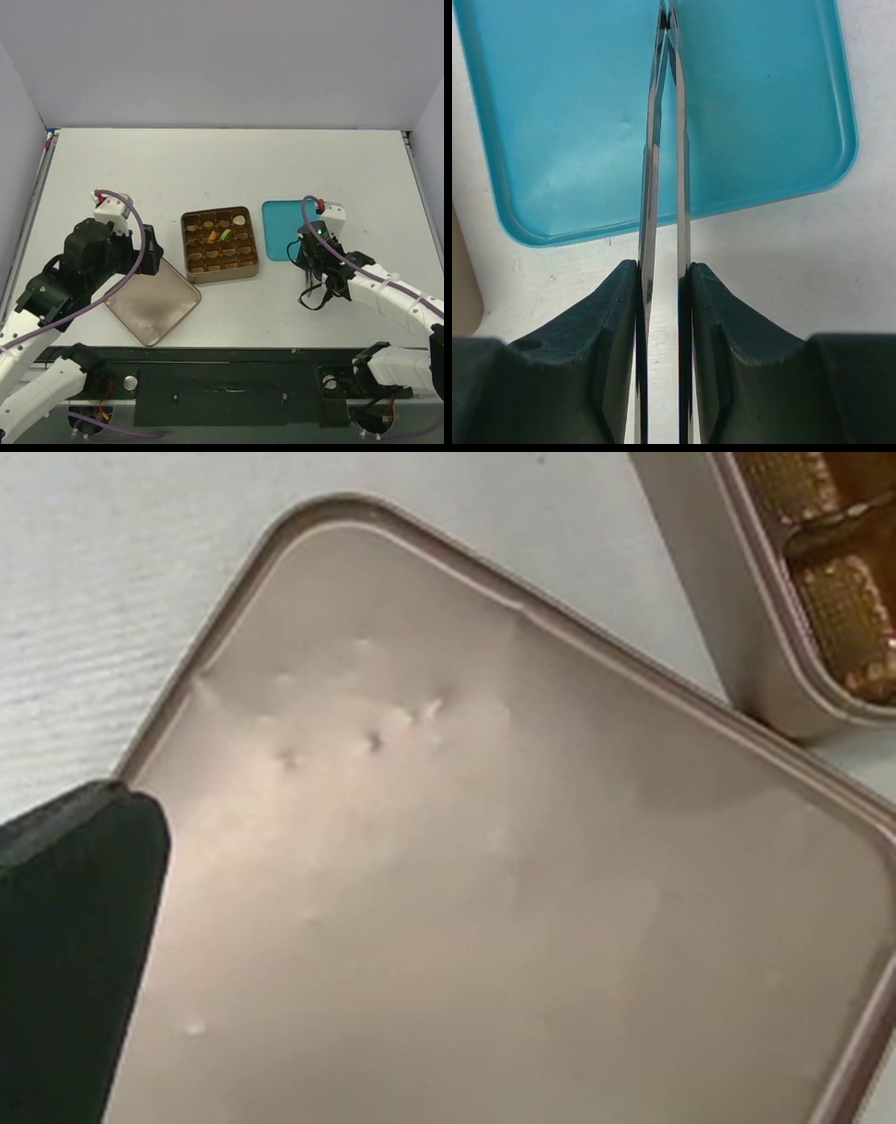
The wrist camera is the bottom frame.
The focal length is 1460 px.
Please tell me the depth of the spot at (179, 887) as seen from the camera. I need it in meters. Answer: 0.342 m
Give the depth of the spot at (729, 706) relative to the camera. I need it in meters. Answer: 0.348 m
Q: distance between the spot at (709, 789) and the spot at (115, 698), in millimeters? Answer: 141 mm
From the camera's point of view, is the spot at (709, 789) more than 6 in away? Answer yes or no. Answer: Yes
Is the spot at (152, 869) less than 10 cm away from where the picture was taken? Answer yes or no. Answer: No
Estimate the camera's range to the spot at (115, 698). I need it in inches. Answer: 13.6 in
